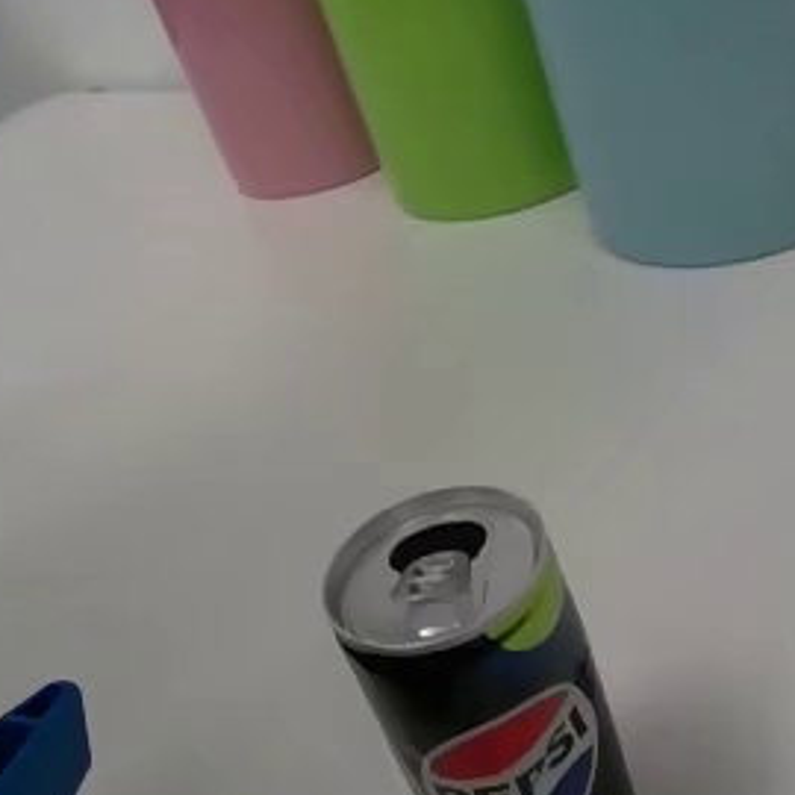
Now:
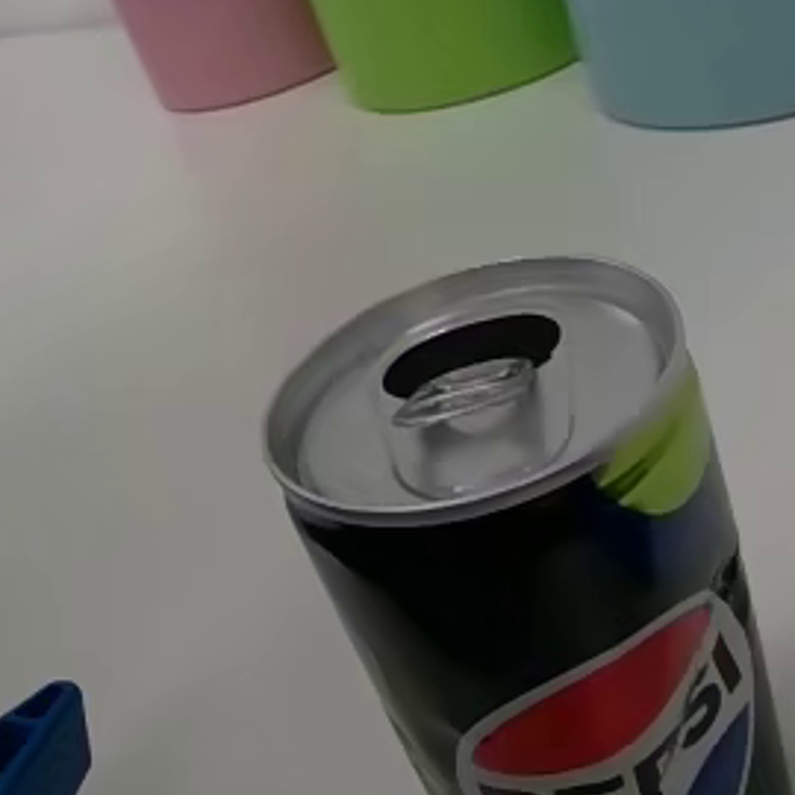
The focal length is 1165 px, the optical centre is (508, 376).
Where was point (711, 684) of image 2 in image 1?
[567, 733]
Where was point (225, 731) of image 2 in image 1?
[287, 735]
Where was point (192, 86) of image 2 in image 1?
[265, 177]
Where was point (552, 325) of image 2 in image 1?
[482, 530]
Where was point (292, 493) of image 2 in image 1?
[338, 628]
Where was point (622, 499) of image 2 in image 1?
[506, 642]
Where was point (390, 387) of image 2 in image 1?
[392, 563]
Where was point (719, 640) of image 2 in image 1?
[574, 709]
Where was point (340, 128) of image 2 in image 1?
[386, 229]
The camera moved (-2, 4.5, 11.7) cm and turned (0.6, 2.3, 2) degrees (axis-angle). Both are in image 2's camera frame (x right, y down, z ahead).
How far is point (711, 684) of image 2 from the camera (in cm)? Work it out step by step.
Match in image 1: (567, 733)
Lens distortion: small
Without the rotation = (567, 733) rotated by (-0.6, -2.3, -2) degrees = (533, 744)
Disparity in x = 533 - 711 = -178 px
Pixels from centre = 533 - 508 = 25 px
Depth = (focal length * move right - pixels from centre * move ahead) / disparity = (1165 * (-2) - 25 * 11.7) / (-178) = (-2330 - 292.5) / (-178) = -2622.5 / (-178) = 14.7 cm
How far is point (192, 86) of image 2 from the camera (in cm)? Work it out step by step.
Match in image 1: (265, 177)
Lens distortion: small
Without the rotation = (265, 177) rotated by (-0.6, -2.3, -2) degrees = (210, 197)
Disparity in y = 197 - 86 = 111 px
Pixels from centre = 197 - 376 = -179 px
Depth = (focal length * move down - pixels from centre * move ahead) / disparity = (1165 * 4.5 - (-179) * 11.7) / 111 = (5242.5 - (-2094.3)) / 111 = 7336.8 / 111 = 66.1 cm
